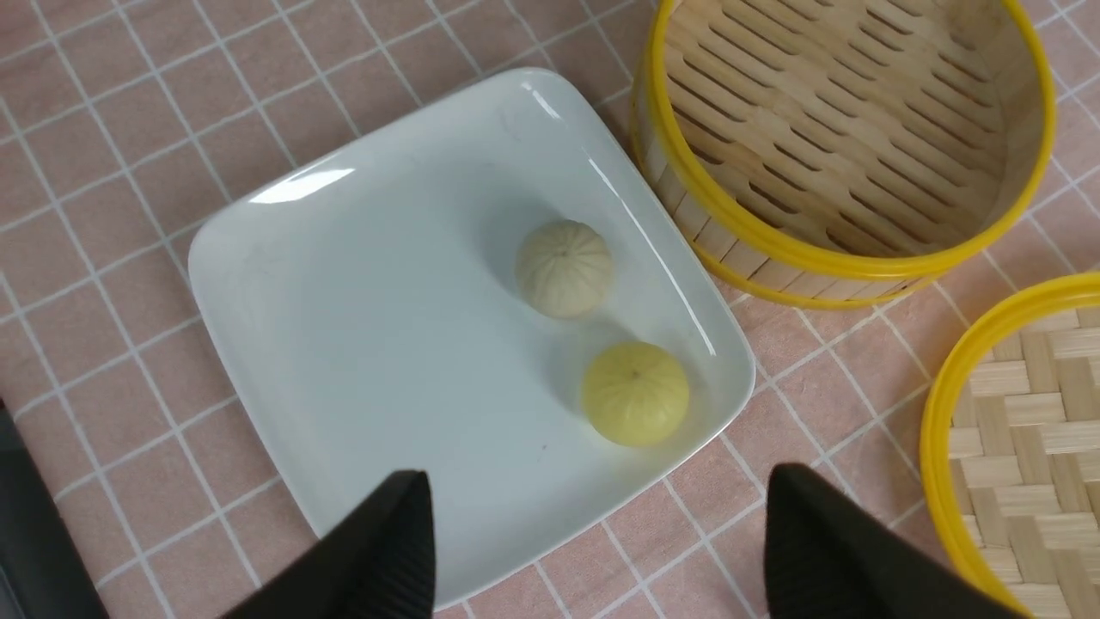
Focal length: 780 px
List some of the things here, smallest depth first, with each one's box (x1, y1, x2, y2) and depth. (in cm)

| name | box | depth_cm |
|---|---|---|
| black plastic object | [0, 401, 108, 619] | 37.5 |
| white rectangular tray | [189, 70, 754, 607] | 42.4 |
| woven bamboo steamer lid | [920, 273, 1100, 619] | 42.6 |
| bamboo steamer basket | [632, 0, 1055, 309] | 44.6 |

